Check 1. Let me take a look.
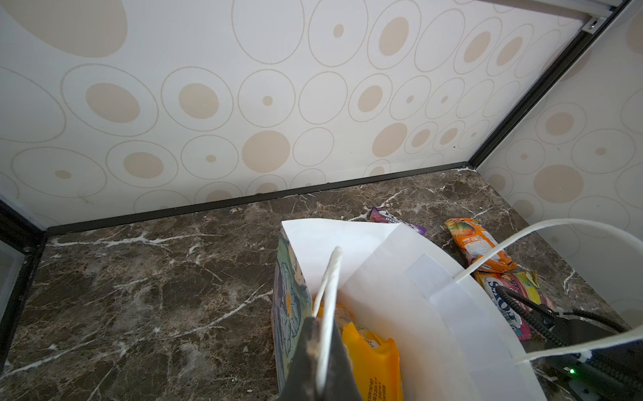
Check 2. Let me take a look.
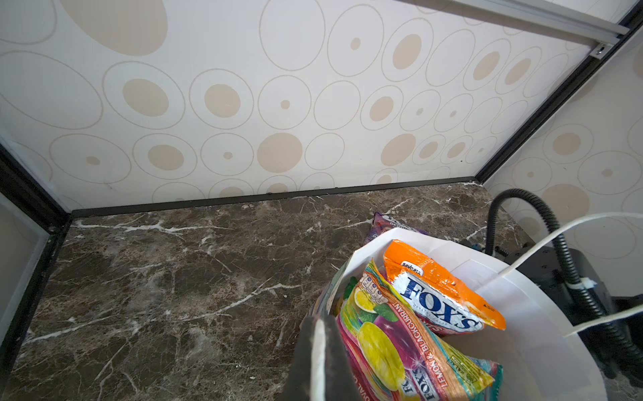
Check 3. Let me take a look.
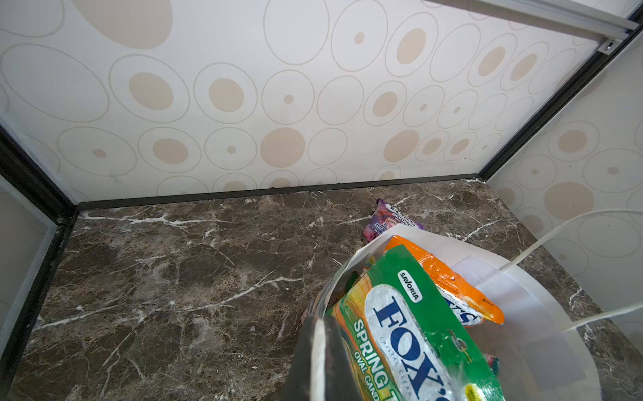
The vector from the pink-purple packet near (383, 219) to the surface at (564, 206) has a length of 23.0in.
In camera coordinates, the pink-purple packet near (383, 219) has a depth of 20.8in.
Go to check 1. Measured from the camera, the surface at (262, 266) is 17.1in away.
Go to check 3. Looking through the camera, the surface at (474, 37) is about 17.5in away.
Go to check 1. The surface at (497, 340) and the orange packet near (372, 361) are 5.2in apart.
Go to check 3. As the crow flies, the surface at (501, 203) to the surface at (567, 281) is 9.5in.
